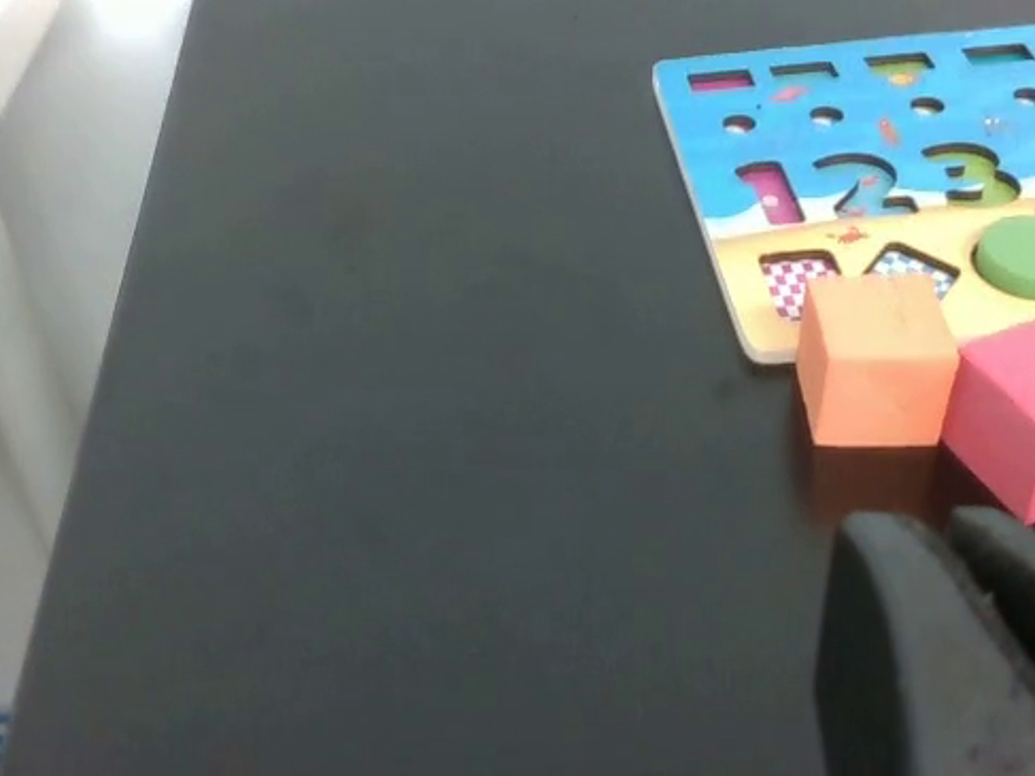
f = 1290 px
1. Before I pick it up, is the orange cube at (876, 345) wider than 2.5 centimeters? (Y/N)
Y.
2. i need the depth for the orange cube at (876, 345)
Around 0.354 meters.
